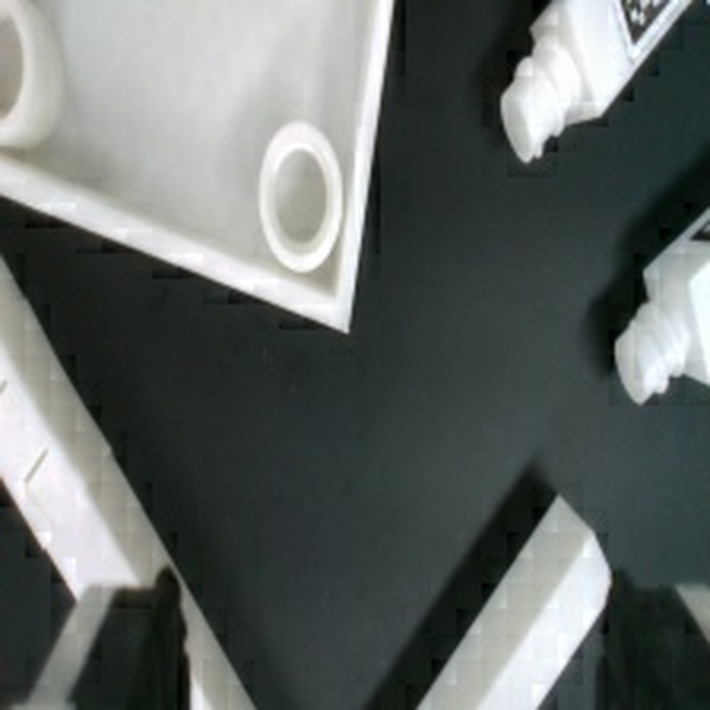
Q: Does the spot at pixel (x=581, y=518) lie farther from the camera than the spot at pixel (x=58, y=328)? Yes or no?
A: yes
Q: Tell me how far into the scene the spot at pixel (x=372, y=404) sits, measured from the camera.
A: 9.2 inches
Q: What margin of depth does the spot at pixel (x=274, y=115) have over the spot at pixel (x=33, y=179)?
A: 1.3 inches
Q: How far does the camera sit from the spot at pixel (x=356, y=622)?
A: 9.4 inches
Q: Depth reading at the spot at pixel (x=464, y=464)?
A: 9.6 inches
